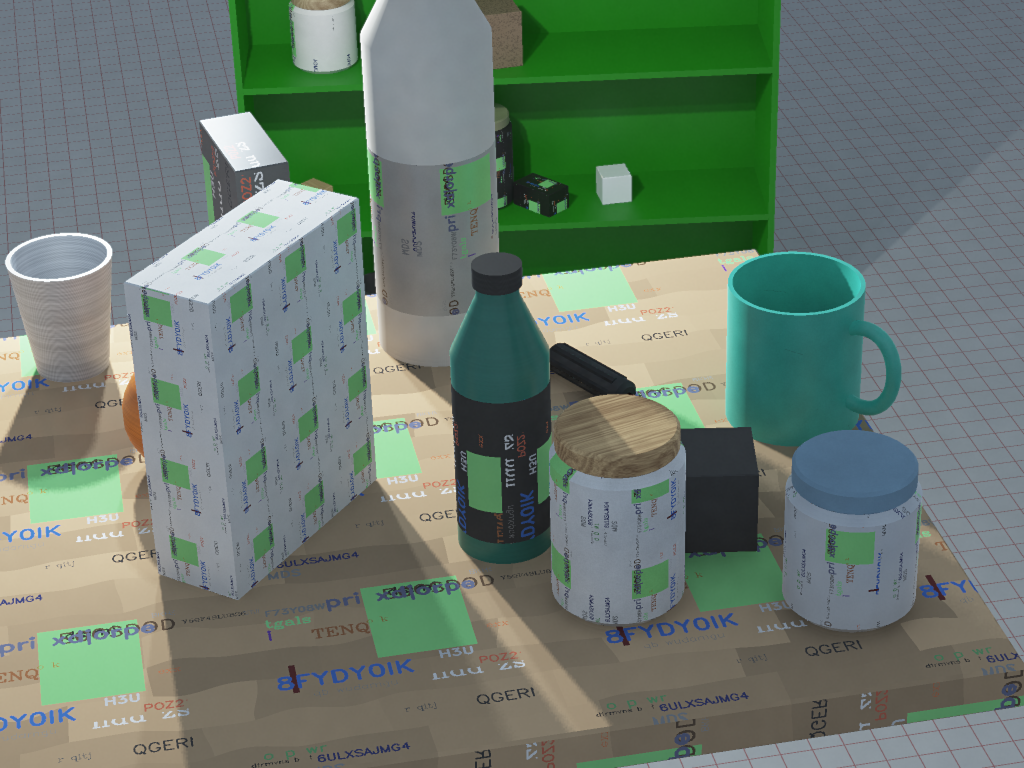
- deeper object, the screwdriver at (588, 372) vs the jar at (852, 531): screwdriver
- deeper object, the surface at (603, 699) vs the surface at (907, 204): surface at (907, 204)
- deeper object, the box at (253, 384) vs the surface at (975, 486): surface at (975, 486)
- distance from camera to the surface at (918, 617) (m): 1.44
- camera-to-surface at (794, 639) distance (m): 1.43
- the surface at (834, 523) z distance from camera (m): 1.39
